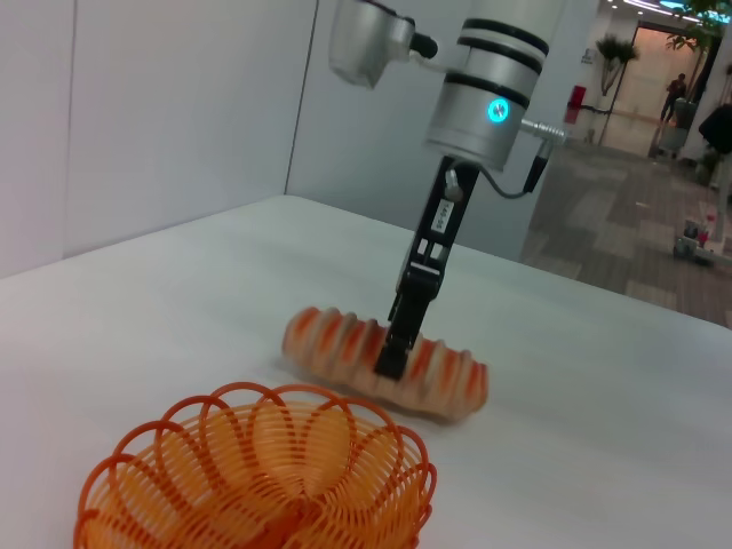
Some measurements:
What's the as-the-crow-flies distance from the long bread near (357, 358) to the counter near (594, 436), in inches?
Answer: 6.7
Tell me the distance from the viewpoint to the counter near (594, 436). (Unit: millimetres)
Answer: 470
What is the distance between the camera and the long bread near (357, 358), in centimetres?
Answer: 44.6
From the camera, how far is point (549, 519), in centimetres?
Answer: 37.8
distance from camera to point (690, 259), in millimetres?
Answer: 3130
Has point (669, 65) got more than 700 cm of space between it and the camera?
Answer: No.
